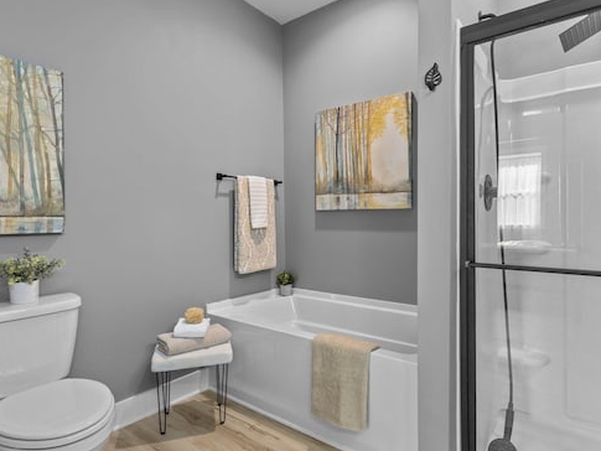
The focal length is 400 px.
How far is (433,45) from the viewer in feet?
5.31

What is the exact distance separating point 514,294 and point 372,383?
2.54ft

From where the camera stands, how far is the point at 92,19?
2129 millimetres

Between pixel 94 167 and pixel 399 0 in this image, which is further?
pixel 399 0

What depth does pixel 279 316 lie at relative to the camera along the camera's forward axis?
10.2 feet

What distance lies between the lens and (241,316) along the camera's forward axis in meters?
2.73

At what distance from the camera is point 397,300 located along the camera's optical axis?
2.74 m

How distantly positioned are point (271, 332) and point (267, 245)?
897 millimetres

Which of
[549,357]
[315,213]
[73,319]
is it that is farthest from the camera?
[315,213]

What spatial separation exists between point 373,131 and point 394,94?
284 millimetres

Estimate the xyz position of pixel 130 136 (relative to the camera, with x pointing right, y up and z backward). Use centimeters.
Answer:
(-97, 51, -230)

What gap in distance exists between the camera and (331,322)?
3030mm

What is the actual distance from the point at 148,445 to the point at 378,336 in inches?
61.2

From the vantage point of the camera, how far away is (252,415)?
7.77 feet

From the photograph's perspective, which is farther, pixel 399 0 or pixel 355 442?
pixel 399 0

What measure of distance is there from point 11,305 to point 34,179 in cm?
58

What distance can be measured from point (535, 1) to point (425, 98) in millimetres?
1276

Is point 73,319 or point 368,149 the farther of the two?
point 368,149

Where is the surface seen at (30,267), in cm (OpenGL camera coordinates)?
(-120, -18, -180)

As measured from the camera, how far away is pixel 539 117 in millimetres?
1459

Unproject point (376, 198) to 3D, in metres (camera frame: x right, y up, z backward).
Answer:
(0.54, 0.19, -2.76)

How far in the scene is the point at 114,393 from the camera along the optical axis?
227 centimetres

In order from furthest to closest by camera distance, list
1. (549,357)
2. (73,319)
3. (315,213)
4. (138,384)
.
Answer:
(315,213) → (138,384) → (73,319) → (549,357)
